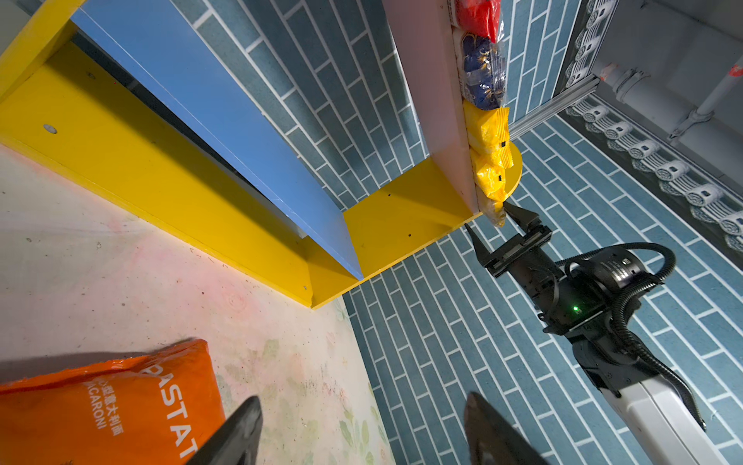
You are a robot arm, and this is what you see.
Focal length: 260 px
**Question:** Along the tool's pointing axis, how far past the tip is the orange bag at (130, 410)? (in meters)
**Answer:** 0.065

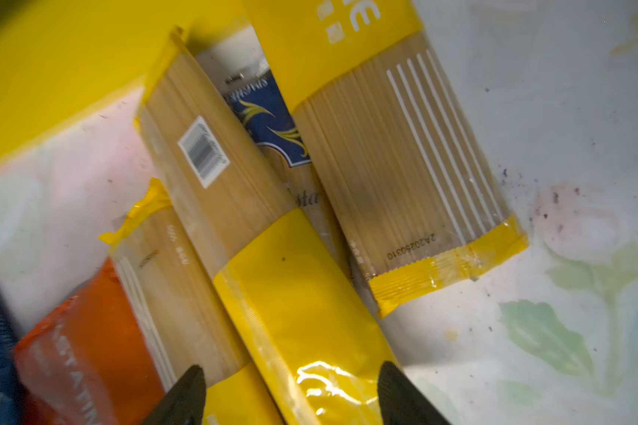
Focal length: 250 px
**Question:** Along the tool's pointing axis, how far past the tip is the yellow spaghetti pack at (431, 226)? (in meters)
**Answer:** 0.059

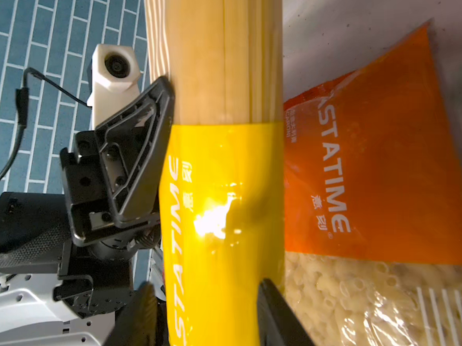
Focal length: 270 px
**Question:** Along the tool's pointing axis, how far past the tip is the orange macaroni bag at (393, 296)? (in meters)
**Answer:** 0.047

